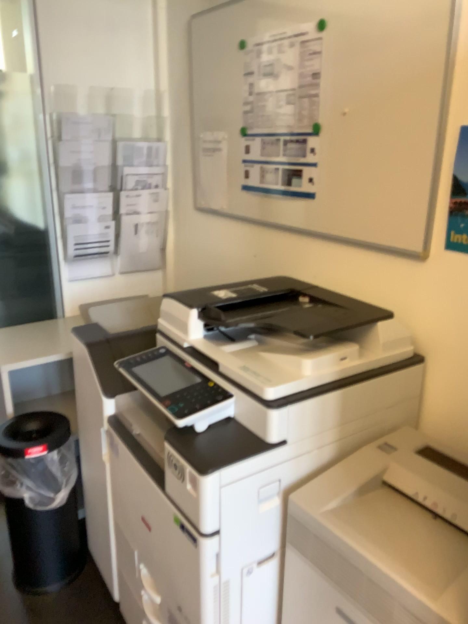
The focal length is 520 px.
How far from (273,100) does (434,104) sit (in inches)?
25.3

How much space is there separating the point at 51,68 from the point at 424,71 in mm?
1531

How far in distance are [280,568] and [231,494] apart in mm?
292

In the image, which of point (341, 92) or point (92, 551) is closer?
point (341, 92)

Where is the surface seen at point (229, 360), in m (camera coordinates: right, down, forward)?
(-0.01, 0.14, 1.26)

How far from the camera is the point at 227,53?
6.29 feet

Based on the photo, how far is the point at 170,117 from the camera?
233cm

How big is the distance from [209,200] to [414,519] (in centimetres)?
152

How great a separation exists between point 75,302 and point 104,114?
0.83 meters

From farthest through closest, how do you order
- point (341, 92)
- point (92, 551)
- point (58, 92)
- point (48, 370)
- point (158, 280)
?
point (158, 280) > point (48, 370) > point (58, 92) > point (92, 551) > point (341, 92)

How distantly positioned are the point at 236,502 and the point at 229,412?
20 cm

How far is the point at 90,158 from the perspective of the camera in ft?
7.08

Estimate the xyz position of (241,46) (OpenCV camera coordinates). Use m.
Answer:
(0.03, -0.92, 1.83)

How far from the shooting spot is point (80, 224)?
2.24m

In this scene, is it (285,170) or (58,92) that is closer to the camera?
(285,170)

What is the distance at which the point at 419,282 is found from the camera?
1360 millimetres

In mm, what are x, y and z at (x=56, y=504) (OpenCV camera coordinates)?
(-618, 697, 1800)

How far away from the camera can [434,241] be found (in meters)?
1.30

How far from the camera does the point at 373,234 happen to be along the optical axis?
1459 mm

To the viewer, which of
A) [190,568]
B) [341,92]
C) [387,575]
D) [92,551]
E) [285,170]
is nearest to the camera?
[387,575]

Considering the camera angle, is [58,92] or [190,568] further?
[58,92]

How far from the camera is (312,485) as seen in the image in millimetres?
1141

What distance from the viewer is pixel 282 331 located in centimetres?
131
